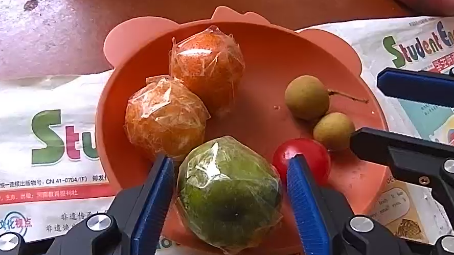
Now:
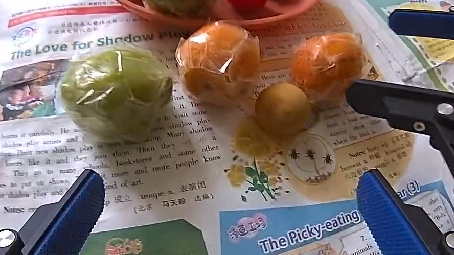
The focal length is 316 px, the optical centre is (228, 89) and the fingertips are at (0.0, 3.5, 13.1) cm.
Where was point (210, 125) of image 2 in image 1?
out of view
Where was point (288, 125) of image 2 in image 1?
out of view
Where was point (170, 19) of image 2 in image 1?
[211, 247]
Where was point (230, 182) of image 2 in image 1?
out of view
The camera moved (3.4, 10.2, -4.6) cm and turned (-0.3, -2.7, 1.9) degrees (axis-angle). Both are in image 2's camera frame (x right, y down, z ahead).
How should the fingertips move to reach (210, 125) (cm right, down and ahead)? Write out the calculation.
In image 1: out of view, so can't triangulate
Depth ≈ 15.8 cm
Right of the camera = (x - centre x) × depth / focal length = (210 - 228) × 15.8 / 316 = -0.9 cm
Down from the camera = (y - centre y) × depth / focal length = (125 - 89) × 15.8 / 316 = 1.8 cm
From the fingertips = (right, down, depth) - fingertips = (-0.9, 1.8, 15.8) - (0.0, 3.5, 13.1) = (-0.9, -1.7, 2.7) cm
Between the fingers? no
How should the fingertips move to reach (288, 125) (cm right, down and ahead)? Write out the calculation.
In image 1: out of view, so can't triangulate
Depth ≈ 14.5 cm
Right of the camera = (x - centre x) × depth / focal length = (288 - 228) × 14.5 / 316 = 2.8 cm
Down from the camera = (y - centre y) × depth / focal length = (125 - 89) × 14.5 / 316 = 1.7 cm
From the fingertips = (right, down, depth) - fingertips = (2.8, 1.7, 14.5) - (0.0, 3.5, 13.1) = (2.8, -1.8, 1.4) cm
Between the fingers? no
